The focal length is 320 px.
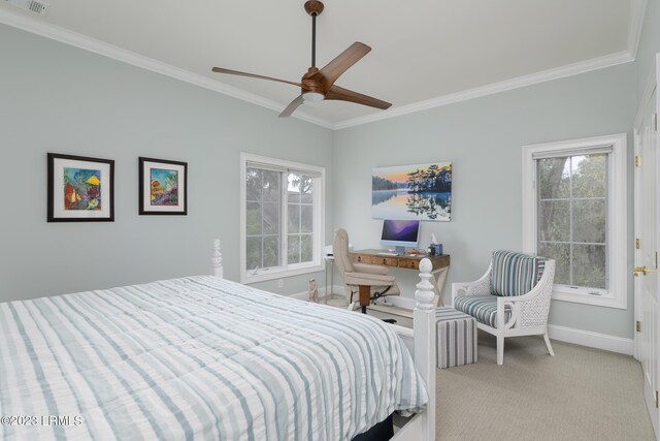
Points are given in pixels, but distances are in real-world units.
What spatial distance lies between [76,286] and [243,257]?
5.35ft

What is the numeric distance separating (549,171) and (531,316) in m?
1.58

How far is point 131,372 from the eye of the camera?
1.07 m

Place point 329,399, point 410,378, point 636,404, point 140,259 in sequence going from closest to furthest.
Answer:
point 329,399, point 410,378, point 636,404, point 140,259

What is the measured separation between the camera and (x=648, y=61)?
7.31ft

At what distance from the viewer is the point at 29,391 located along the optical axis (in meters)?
0.95

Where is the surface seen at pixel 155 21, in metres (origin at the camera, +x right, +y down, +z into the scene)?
(-1.36, -1.55, 2.52)

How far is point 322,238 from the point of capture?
197 inches

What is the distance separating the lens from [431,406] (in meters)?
1.71

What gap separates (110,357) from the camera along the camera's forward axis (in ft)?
3.90

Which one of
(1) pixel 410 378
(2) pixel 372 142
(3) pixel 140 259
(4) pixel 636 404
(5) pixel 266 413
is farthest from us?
(2) pixel 372 142

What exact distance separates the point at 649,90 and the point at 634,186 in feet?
3.89

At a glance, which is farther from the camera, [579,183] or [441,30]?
[579,183]

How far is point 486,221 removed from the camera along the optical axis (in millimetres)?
3754

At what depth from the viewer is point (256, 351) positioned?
122 centimetres

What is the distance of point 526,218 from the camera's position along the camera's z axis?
11.4 feet

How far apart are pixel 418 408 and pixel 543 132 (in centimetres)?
312

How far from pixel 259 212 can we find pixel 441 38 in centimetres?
281

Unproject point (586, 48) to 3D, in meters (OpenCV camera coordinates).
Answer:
(2.28, -1.53, 2.87)

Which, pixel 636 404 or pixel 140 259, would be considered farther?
pixel 140 259

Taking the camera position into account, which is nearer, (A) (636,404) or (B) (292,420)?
(B) (292,420)

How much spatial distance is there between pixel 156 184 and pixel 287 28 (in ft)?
6.29

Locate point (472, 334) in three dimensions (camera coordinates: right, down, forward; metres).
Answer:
(1.24, 0.98, 2.80)
